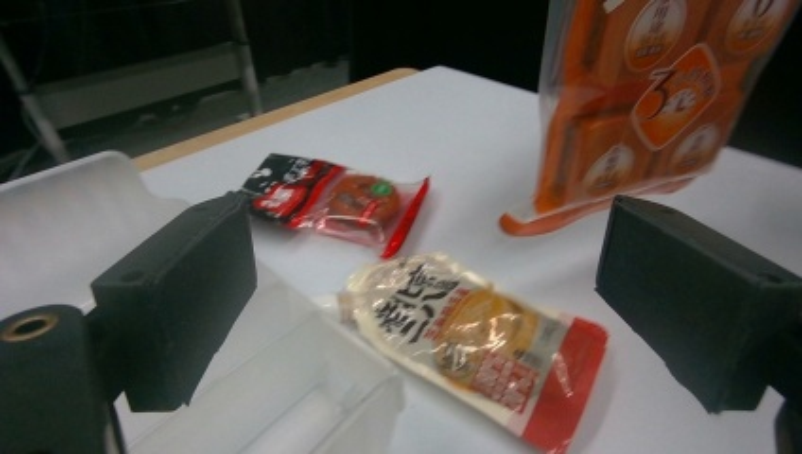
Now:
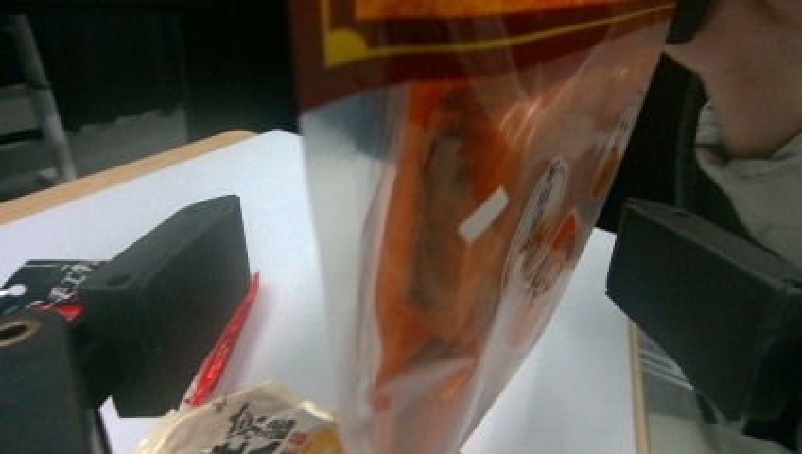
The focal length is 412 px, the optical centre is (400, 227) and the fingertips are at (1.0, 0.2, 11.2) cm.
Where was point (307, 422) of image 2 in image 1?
[468, 284]
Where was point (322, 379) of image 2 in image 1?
[479, 260]
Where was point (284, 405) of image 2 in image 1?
[450, 271]
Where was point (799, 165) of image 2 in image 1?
out of view
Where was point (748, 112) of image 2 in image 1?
out of view
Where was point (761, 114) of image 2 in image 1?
out of view
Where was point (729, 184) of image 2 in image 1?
out of view
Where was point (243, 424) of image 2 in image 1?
[418, 279]
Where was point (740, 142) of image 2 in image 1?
out of view
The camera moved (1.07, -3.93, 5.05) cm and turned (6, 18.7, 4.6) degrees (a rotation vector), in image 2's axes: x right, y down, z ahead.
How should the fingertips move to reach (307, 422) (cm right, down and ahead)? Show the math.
Match in image 1: (468, 284)
Lens distortion: small
Without the rotation = (468, 284) rotated by (-6, -18.7, -4.6) degrees = (339, 329)
Disparity in y = 329 - 422 = -93 px
Pixels from centre = 329 - 227 = 102 px
Depth = (focal length * move down - pixels from centre * move ahead) / disparity = (412 * (-3.93) - 102 * 5.05) / (-93) = (-1619.16 - 515.1) / (-93) = -2134.26 / (-93) = 22.9 cm
Right of the camera: about -5.3 cm
Down from the camera: about 11.0 cm
From the fingertips = (right, down, depth) - fingertips = (-5.3, 11.0, 22.9) - (1.0, 0.2, 11.2) = (-6.3, 10.8, 11.7) cm
Between the fingers? no
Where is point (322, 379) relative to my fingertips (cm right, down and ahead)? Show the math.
Match in image 1: (479, 260)
Lens distortion: small
Without the rotation = (479, 260) rotated by (-6, -18.7, -4.6) degrees = (348, 303)
Disparity in y = 303 - 379 = -76 px
Pixels from centre = 303 - 227 = 76 px
Depth = (focal length * move down - pixels from centre * move ahead) / disparity = (412 * (-3.93) - 76 * 5.05) / (-76) = (-1619.16 - 383.8) / (-76) = -2002.96 / (-76) = 26.4 cm
Right of the camera = (x - centre x) * depth / focal length = (322 - 400) * 26.4 / 412 = -5.0 cm
Down from the camera = (y - centre y) * depth / focal length = (379 - 227) * 26.4 / 412 = 9.7 cm
From the fingertips = (right, down, depth) - fingertips = (-5.0, 9.7, 26.4) - (1.0, 0.2, 11.2) = (-6.0, 9.5, 15.2) cm
Between the fingers? no
